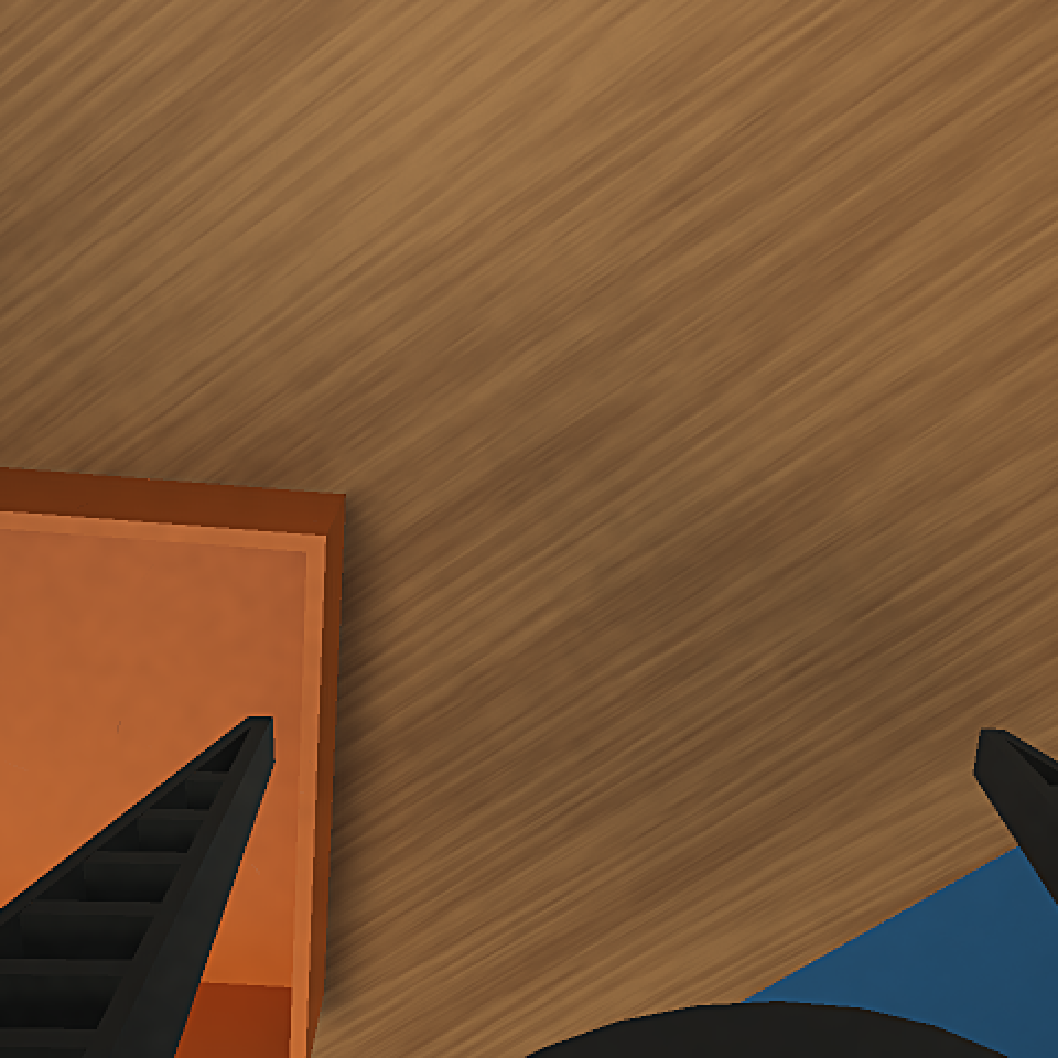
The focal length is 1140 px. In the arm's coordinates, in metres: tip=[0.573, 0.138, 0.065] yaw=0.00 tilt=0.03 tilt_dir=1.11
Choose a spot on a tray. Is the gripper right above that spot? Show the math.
Tray: pixel (65, 713)
Spot straight below the gripper: (569, 495)
Error right in the picture ~ -0.136 m
Error up in the picture ~ -0.063 m
Picture right, in the arm's axes = (cos(yaw), sin(yaw)) = (cos(0.00), sin(0.00)) = (1.000, 0.000)
Picture up, in the arm's axes = (-sin(yaw), cos(yaw)) = (0.000, 1.000)
Move = error right * picture right + error up * picture up = -0.136 * (1.000, 0.000) + (-0.063) * (0.000, 1.000) = (-0.136, -0.063) m
Target = tip + move = (0.573, 0.138) + (-0.136, -0.063) = (0.437, 0.075) m
Distance to move = sqrt((-0.136)**2 + (-0.063)**2) = 0.150 m
Lined up (within 0.02 m)? 0.150 >= 0.02, so no
